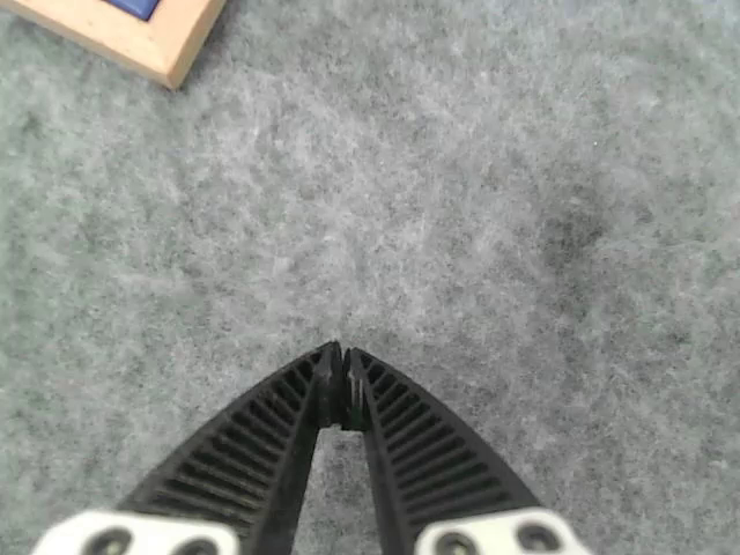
Input: Which object has the greater depth, pixel 545,24 or pixel 511,476?
Output: pixel 545,24
Input: Which object has the greater depth, pixel 198,216 or pixel 471,474?
Output: pixel 198,216
Input: Which object has the greater depth, pixel 561,97 or pixel 127,443?
Output: pixel 561,97
Input: Determine whether pixel 574,489 is positioned at a distance of less than 6cm from the camera. Reply YES or NO.
Output: NO
